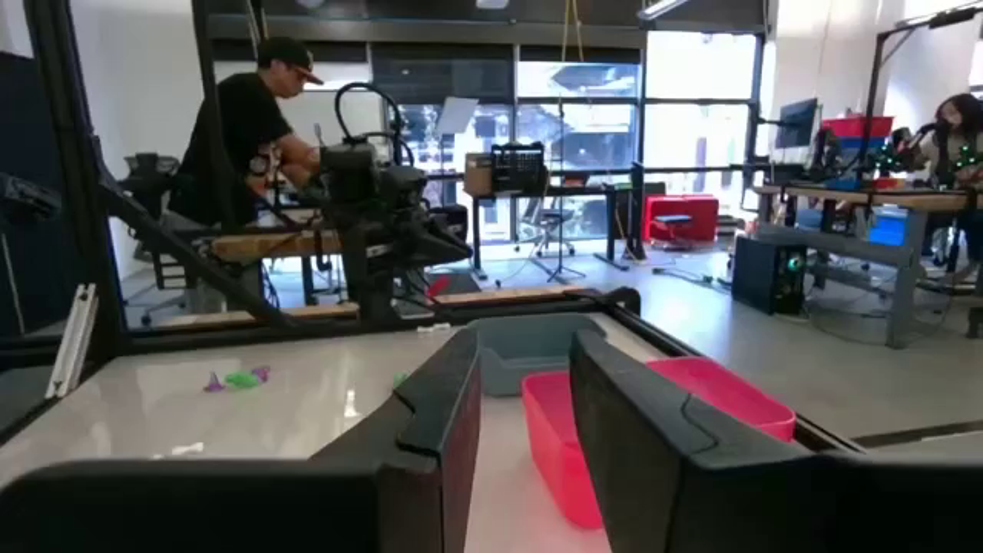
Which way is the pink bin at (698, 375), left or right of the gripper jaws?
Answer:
right
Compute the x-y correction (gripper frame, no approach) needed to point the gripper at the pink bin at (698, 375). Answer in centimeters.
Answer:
18.4 centimeters to the right, then 19.7 centimeters down
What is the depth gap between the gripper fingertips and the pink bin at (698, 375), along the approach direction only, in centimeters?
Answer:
approximately 30.8 centimeters
